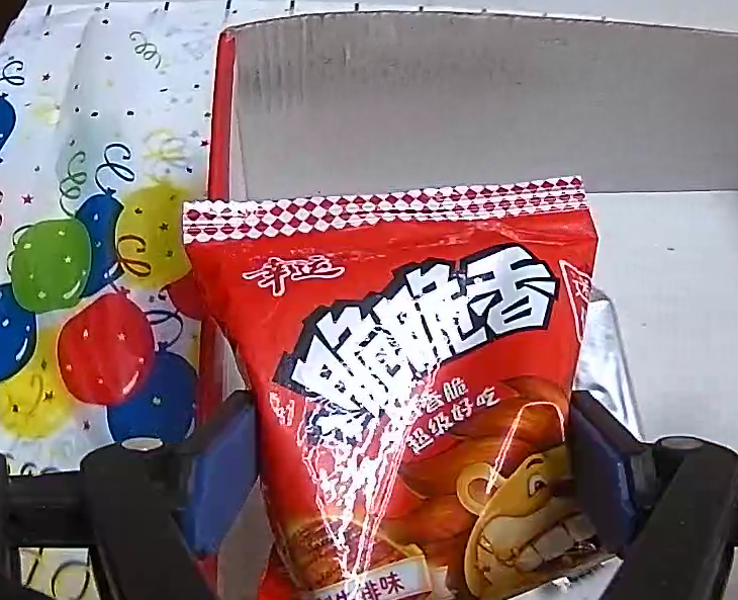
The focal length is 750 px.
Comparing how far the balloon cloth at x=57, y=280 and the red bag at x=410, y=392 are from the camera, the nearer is the red bag.
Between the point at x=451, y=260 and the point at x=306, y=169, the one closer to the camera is the point at x=451, y=260.
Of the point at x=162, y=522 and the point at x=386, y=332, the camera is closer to the point at x=162, y=522.
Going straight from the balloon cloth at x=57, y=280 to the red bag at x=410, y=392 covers 235 mm.
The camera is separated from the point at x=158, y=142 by 368 mm.
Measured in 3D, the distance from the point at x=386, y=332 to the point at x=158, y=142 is 255 mm.
